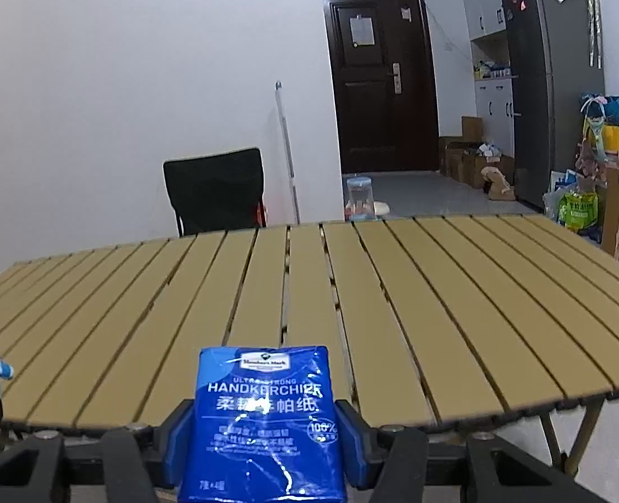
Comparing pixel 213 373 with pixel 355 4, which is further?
pixel 355 4

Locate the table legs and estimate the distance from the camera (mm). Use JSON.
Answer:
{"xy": [583, 438], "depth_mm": 366}

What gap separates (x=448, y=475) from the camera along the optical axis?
8.3 centimetres

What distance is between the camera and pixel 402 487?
66mm

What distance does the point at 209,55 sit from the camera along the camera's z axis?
1.76 m

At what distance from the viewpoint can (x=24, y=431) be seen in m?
0.29

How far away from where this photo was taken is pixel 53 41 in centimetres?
165.7

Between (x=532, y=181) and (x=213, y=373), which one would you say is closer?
(x=213, y=373)

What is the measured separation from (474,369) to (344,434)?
10.64 inches

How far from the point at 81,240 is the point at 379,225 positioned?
185.1cm

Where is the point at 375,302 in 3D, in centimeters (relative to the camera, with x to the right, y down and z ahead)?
(7.6, 5.8, 47.3)

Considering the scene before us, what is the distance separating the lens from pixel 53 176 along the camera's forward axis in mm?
1896

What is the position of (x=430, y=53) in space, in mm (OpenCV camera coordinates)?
(1278, -2085, 3857)

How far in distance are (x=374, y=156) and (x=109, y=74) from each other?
2.95 m

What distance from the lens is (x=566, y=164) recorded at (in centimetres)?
239.4

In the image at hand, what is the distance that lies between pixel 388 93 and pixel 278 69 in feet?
8.32

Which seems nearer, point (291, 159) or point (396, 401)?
point (396, 401)

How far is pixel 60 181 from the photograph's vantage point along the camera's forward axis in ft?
6.26
